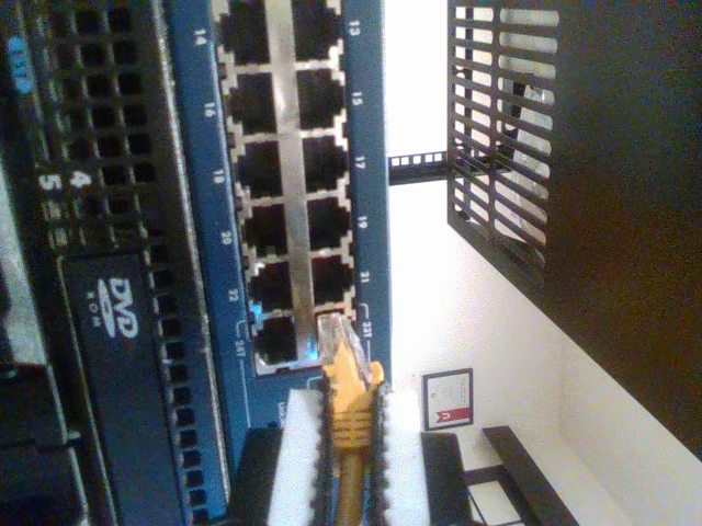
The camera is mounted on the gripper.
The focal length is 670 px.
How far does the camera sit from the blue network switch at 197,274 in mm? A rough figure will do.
146 millimetres
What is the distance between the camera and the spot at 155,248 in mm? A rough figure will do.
139 millimetres
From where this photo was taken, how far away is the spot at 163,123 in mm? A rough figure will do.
130 millimetres
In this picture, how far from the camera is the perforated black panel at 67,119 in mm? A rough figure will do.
126 millimetres
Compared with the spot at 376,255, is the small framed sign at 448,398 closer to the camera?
no
